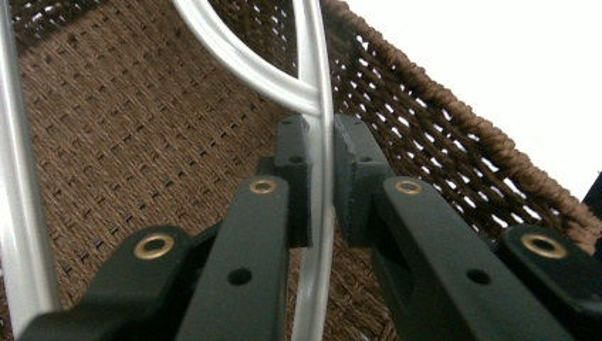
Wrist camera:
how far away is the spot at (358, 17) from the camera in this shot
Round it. 15 centimeters
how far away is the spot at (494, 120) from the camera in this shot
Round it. 27 centimeters
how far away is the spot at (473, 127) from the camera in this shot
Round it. 14 centimeters
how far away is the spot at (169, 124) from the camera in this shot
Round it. 25 centimeters
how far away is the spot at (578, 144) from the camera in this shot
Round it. 27 centimeters
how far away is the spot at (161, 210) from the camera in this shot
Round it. 23 centimeters
